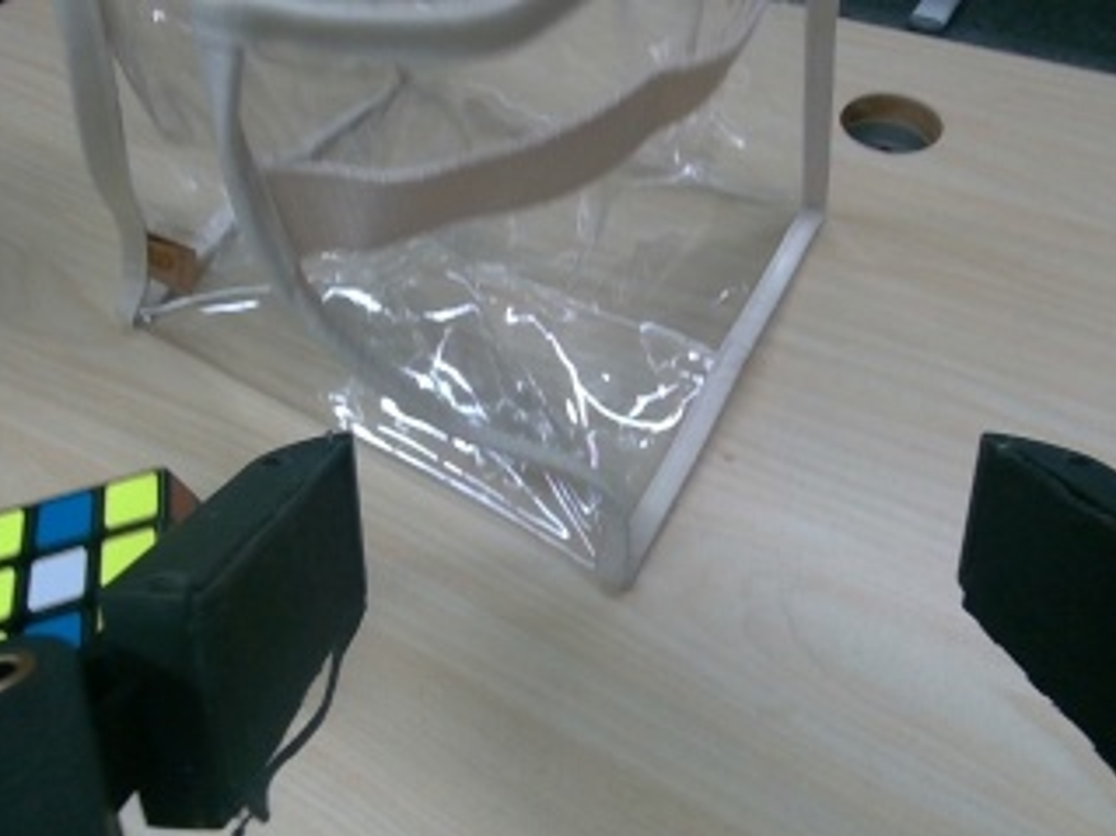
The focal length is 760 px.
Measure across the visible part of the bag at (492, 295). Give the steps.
True span ≈ 27.6 cm
Opposite edges: (124, 295), (778, 295)
Span in the image = 778 − 124 = 654 px
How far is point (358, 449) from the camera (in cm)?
28.6
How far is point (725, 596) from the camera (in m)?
0.247
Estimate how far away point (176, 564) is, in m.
0.066
